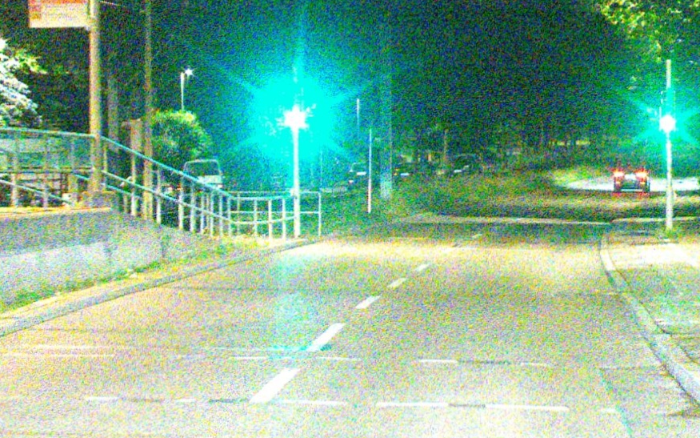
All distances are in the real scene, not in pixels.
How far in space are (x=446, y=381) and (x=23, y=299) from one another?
8256 mm

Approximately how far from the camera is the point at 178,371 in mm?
20706

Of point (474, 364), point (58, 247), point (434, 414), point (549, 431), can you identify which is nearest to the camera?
point (549, 431)

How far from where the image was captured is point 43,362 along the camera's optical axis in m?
21.4

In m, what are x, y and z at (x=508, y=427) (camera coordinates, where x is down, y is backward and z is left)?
(1.26, -16.58, -0.96)

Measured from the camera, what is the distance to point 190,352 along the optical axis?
74.4 feet

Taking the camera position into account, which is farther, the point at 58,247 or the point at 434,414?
the point at 58,247

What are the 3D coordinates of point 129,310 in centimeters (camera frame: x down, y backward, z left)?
(95, -2900, 232)

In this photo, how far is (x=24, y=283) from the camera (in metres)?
27.4

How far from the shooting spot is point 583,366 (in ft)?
72.4

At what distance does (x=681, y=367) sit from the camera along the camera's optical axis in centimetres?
2184

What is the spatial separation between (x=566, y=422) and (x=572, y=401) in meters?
1.66

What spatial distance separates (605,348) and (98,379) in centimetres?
614

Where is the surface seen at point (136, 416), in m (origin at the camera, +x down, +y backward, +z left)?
(1.21, -16.94, 1.31)

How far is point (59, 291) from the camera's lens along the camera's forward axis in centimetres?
2929

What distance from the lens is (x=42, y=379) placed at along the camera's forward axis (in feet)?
64.4

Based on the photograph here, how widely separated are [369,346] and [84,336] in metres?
2.81

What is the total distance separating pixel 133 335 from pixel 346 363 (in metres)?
3.91

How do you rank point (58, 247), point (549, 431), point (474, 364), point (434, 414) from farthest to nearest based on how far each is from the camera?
point (58, 247)
point (474, 364)
point (434, 414)
point (549, 431)

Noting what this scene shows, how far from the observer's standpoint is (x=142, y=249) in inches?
1366

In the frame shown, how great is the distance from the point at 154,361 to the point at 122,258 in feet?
40.3

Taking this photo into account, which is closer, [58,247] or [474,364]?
[474,364]
